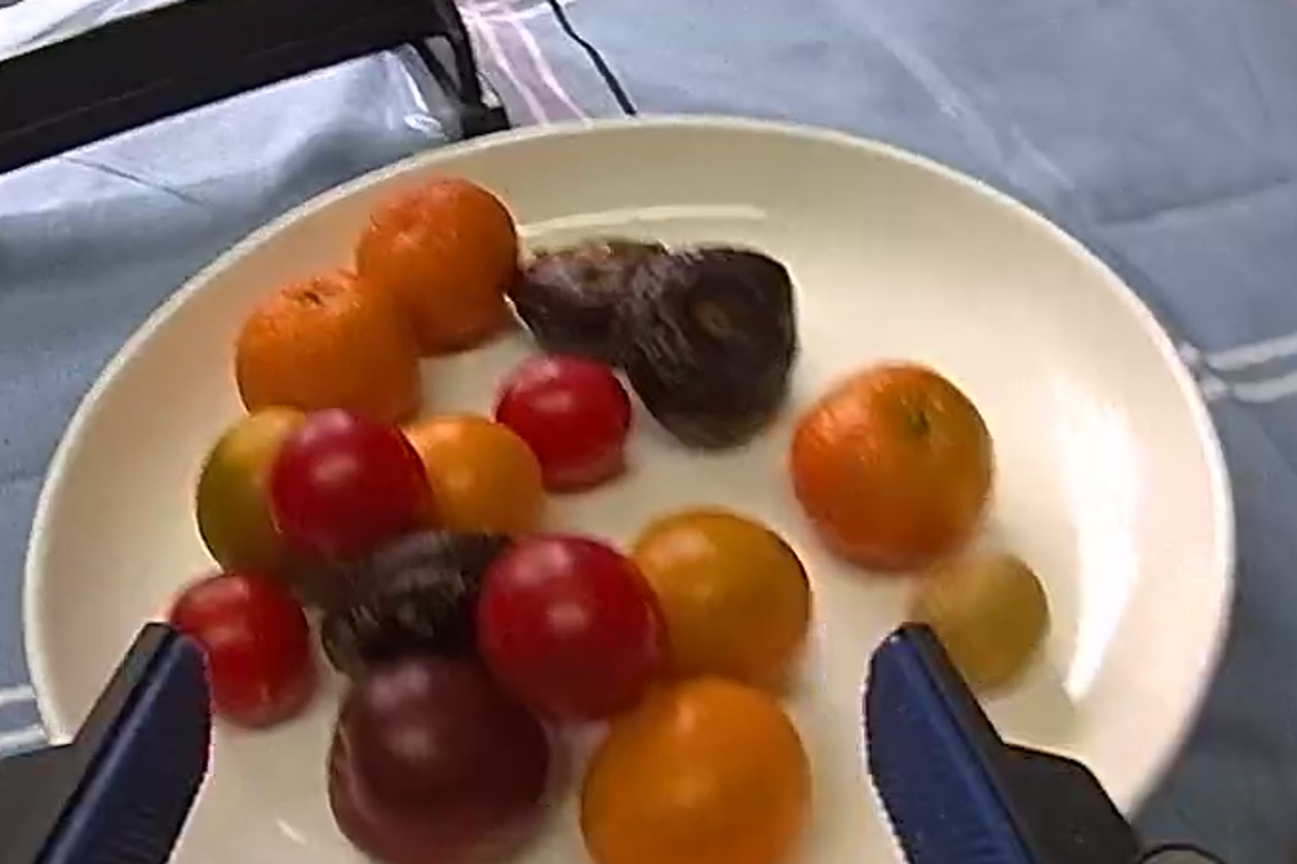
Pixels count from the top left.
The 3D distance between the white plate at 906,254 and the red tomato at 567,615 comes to 0.165 meters.
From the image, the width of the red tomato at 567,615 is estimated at 0.030 meters.
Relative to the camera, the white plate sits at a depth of 0.300 meters.
